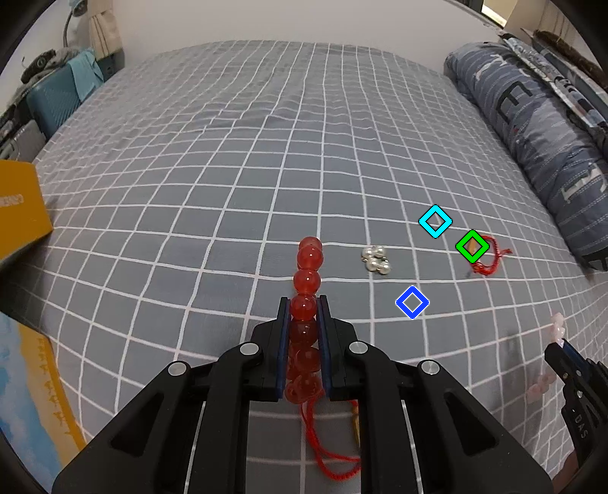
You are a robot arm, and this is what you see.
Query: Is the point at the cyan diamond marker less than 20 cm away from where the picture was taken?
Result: no
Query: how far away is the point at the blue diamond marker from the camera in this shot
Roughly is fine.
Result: 19 cm
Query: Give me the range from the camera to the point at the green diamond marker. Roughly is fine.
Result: 23 cm
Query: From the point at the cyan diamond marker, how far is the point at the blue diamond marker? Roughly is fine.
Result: 12 cm
